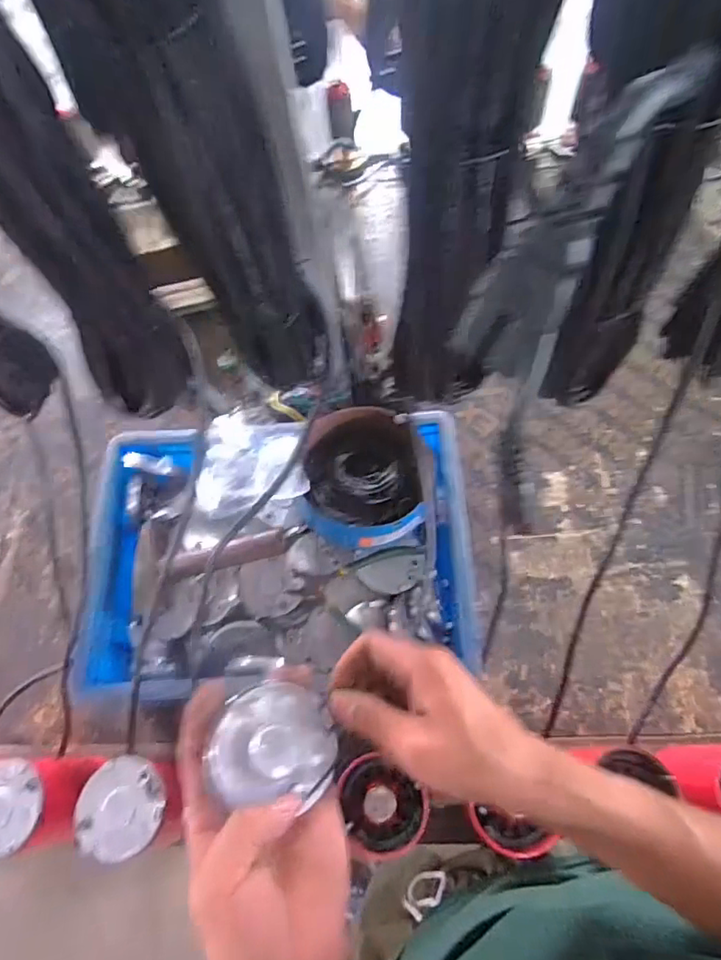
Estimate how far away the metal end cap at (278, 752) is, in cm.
33.2
